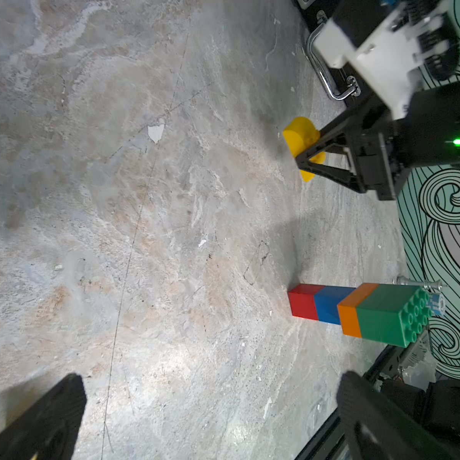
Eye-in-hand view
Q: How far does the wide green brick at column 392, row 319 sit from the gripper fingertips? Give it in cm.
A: approximately 21.9 cm
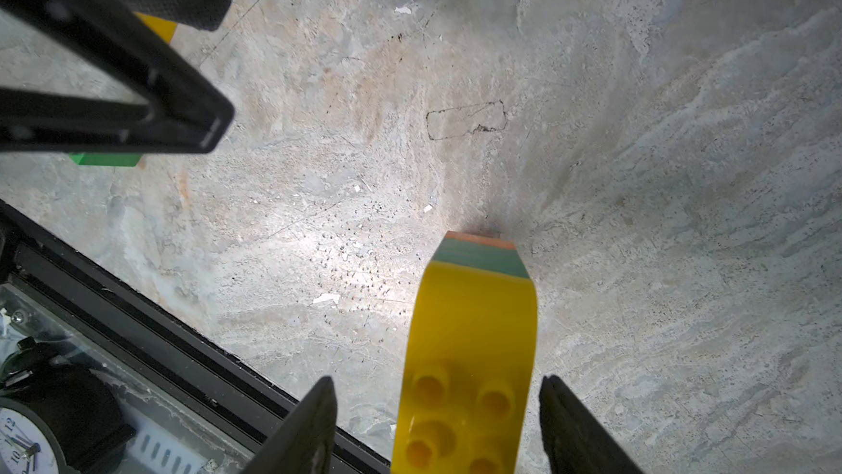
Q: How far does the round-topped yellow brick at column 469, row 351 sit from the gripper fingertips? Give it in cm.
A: approximately 2.2 cm
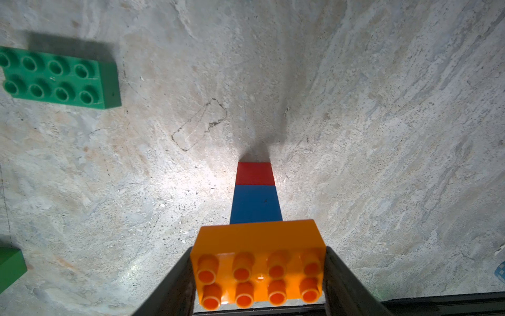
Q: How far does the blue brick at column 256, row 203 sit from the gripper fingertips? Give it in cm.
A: approximately 3.6 cm
